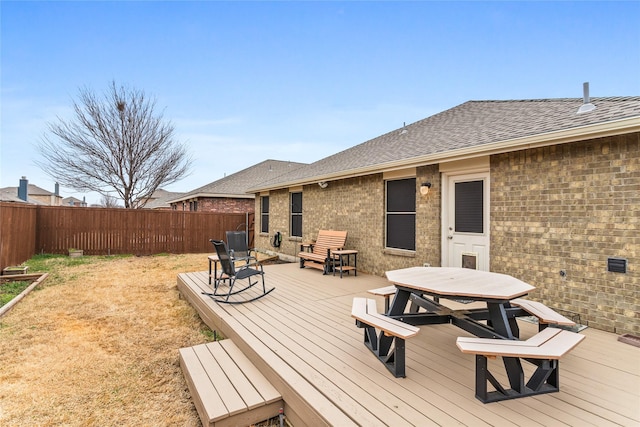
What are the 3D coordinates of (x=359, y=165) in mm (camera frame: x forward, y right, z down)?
(7023, 904, -1099)

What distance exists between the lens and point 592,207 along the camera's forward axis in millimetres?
3541

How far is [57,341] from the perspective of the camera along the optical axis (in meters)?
4.07

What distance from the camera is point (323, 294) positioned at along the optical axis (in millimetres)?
5105

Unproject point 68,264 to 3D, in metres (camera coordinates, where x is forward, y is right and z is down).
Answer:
(9.79, -8.03, 1.63)

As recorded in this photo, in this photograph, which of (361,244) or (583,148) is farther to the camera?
(361,244)

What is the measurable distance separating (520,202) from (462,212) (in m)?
0.97

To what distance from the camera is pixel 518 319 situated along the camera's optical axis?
387 cm

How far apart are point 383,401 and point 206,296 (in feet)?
12.6

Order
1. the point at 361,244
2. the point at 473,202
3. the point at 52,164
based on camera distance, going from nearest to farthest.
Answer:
the point at 473,202 → the point at 361,244 → the point at 52,164

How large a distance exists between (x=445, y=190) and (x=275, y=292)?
341 cm

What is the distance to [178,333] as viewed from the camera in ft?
14.7

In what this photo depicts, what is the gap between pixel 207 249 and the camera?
14.1 metres

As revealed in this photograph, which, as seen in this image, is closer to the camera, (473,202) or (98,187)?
(473,202)

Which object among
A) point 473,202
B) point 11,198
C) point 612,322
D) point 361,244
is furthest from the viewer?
point 11,198

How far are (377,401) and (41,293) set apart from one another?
754 centimetres

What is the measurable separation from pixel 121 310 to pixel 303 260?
393 centimetres

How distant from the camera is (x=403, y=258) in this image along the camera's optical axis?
6.04m

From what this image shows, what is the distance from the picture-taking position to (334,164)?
909 centimetres

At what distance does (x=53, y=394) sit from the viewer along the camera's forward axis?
286 cm

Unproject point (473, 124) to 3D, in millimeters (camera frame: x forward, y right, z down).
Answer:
(6156, 3081, -1786)

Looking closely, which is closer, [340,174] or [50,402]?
[50,402]

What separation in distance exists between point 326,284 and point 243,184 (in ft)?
41.6
